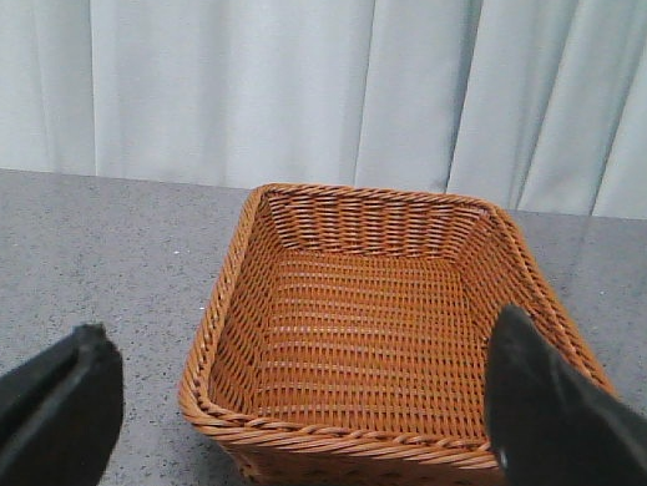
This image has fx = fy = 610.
[request] please estimate depth for pixel 276,188
[reply] 59.4 cm.
[request] Report the depth value at pixel 303,408.
[reply] 39.8 cm.
[request] camera to pixel 434,419 distance pls
[reply] 40.2 cm.
[request] Check which of pixel 252,474 and pixel 372,171 is farther from the camera.
[reply] Pixel 372,171.
[request] Which is at a greater distance from the camera, pixel 605,95 or pixel 581,390?
[reply] Pixel 605,95.
[request] What is the true 3D distance from pixel 372,171 to pixel 605,95?
[reply] 28.4 cm.
[request] How far are pixel 581,390 and pixel 303,408 from each other?
[reply] 33.1 cm.
